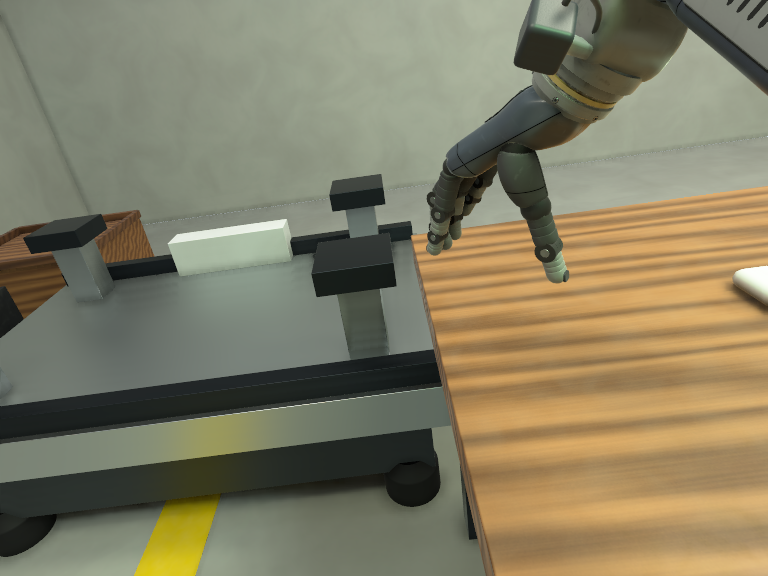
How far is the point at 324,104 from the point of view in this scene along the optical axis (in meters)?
3.742

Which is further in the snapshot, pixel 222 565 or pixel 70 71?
pixel 70 71

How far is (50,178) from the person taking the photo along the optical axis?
144.24 inches

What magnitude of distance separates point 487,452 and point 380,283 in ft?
2.081

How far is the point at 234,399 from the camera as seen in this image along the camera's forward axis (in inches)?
42.07

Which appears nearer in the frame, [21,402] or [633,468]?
[633,468]

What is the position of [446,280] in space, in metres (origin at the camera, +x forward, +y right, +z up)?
(0.730, 0.097, 0.012)

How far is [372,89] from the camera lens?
3.704m

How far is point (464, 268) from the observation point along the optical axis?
0.758 m

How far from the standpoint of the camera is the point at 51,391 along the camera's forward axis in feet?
4.088

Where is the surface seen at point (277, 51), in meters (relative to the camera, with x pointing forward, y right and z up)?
(3.557, -0.806, 1.790)

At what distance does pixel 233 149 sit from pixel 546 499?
397.9 centimetres

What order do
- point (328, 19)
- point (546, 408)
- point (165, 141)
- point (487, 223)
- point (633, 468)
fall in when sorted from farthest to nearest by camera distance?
point (165, 141)
point (328, 19)
point (487, 223)
point (546, 408)
point (633, 468)

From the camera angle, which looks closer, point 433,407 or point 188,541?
point 433,407

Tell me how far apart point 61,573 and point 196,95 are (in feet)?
11.055

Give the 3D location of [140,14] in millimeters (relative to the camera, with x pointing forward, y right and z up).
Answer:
(3413, -1769, 1987)

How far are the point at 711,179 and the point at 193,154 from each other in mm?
3908

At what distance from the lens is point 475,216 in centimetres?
322.8

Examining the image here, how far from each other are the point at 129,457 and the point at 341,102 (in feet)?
10.620

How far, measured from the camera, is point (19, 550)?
1328mm

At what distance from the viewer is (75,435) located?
3.543ft

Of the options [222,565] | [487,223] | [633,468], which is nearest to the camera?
[633,468]

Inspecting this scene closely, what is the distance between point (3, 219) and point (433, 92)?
3.200m
